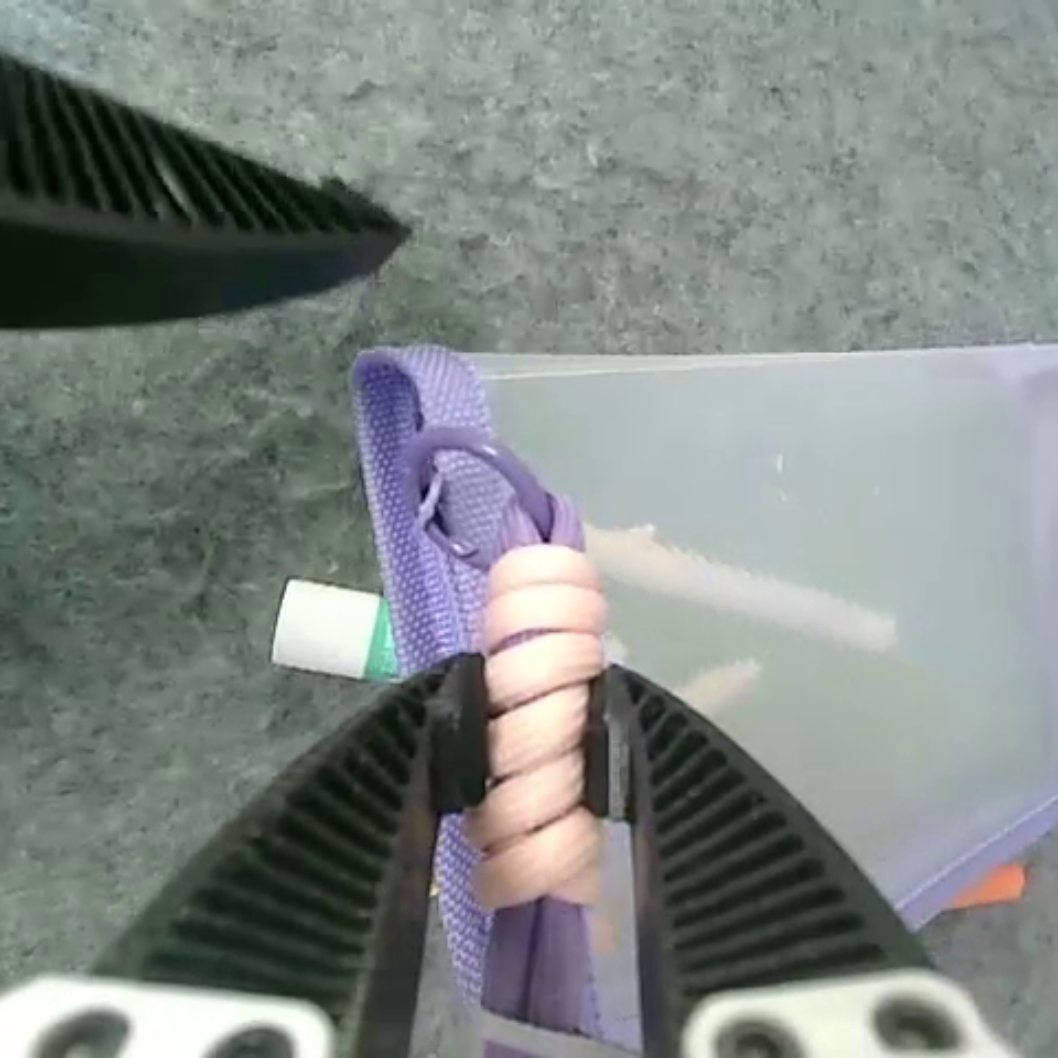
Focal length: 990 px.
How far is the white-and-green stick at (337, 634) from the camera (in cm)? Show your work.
Real span ≈ 2.0 cm
Edge pixels: (329, 676), (346, 589)
Span in the image = √((346 − 329)² + (676 − 589)²) = 89 px
Distance = focal length × real span / span in the image = 990 × 2.0 / 89 = 22.2 cm
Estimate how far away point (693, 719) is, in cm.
11.8
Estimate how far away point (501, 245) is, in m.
0.270
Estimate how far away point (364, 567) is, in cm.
24.4
